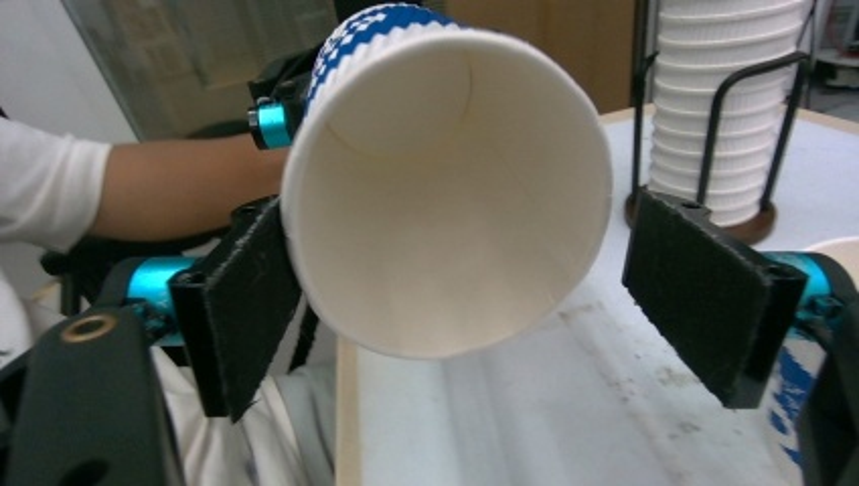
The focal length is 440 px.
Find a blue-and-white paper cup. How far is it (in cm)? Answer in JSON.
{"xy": [446, 195], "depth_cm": 16.0}
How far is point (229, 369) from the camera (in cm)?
7.4
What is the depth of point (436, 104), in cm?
15.4
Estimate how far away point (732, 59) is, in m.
0.266
